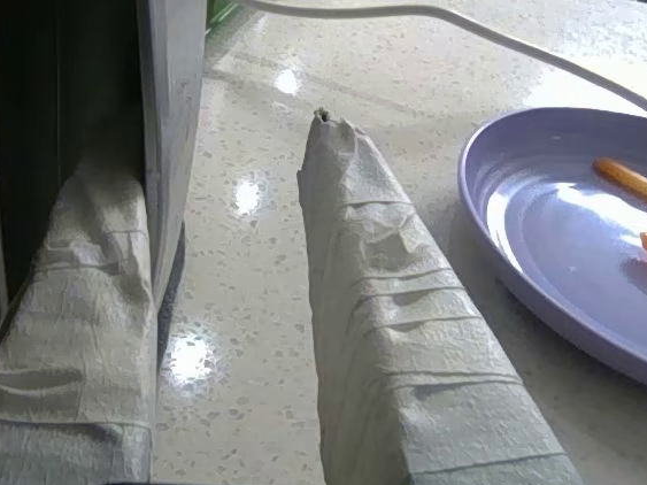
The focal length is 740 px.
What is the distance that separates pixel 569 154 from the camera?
1.471 feet

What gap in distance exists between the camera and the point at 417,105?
467mm

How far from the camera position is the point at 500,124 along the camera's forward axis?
418 millimetres

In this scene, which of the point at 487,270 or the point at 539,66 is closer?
the point at 487,270

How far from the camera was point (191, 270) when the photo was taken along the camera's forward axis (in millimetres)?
330

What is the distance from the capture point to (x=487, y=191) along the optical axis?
40.2 centimetres

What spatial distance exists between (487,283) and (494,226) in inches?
1.34

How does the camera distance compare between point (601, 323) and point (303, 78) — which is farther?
point (303, 78)

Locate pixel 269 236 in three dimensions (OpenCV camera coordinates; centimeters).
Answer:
(-2.7, -0.3, 35.7)

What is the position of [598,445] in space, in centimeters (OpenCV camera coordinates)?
(9.9, 7.5, 31.3)

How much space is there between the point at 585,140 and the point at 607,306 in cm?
12.0

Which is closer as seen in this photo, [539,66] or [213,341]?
[213,341]

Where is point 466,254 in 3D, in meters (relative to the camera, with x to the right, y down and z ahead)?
(0.065, 0.005, 0.378)

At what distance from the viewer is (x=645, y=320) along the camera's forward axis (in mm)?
368

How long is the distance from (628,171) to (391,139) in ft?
0.411

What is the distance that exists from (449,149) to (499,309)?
0.117 meters

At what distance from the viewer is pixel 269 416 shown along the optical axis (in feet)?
0.932

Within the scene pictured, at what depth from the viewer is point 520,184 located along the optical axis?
0.418 metres

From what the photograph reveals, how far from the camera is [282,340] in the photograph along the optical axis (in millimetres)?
312

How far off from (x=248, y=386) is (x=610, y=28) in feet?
1.479

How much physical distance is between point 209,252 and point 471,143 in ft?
0.482
